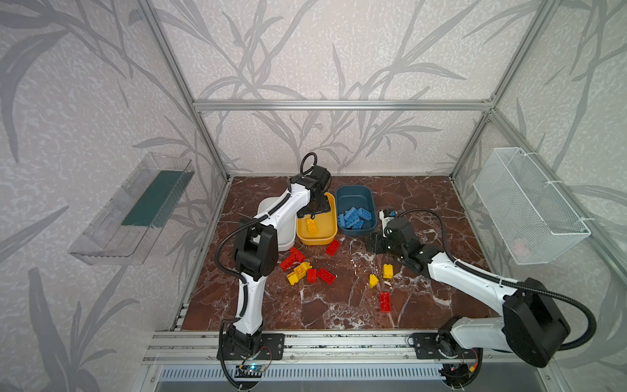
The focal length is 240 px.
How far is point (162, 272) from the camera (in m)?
0.82
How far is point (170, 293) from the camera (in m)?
0.86
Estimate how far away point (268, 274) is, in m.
0.57
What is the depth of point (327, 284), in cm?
87.1
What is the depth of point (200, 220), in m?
1.05
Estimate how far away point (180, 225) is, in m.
0.92
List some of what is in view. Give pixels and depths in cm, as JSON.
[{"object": "red lego brick long", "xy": [286, 264], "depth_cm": 90.3}, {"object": "red lego brick near yellow container", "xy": [335, 244], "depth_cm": 96.1}, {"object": "small red lego brick", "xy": [312, 275], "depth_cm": 87.6}, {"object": "red long lego brick", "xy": [323, 273], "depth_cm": 88.9}, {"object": "red lego brick", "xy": [296, 256], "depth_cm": 91.9}, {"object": "blue lego brick near container", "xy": [361, 212], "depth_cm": 101.6}]
